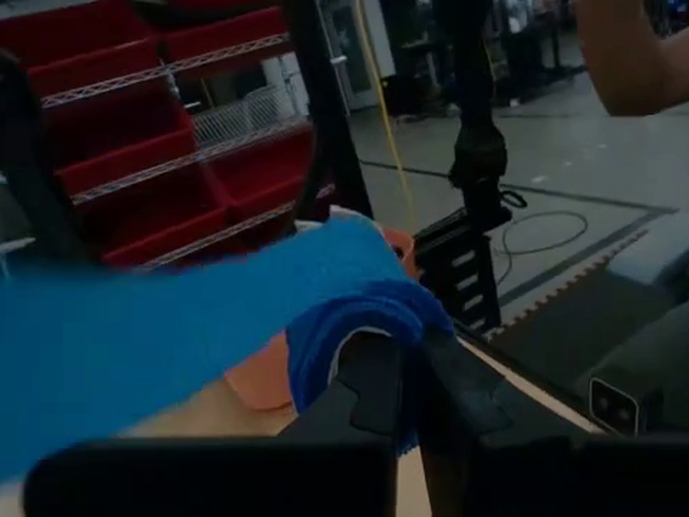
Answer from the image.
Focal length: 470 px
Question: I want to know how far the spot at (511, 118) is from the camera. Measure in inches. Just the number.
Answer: 193

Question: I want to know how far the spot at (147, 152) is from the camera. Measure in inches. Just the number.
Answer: 69

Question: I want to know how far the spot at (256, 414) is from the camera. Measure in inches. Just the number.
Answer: 21

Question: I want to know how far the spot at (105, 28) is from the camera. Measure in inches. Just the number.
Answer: 70

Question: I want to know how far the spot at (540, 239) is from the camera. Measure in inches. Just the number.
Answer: 91

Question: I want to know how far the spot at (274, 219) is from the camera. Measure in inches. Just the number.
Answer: 80

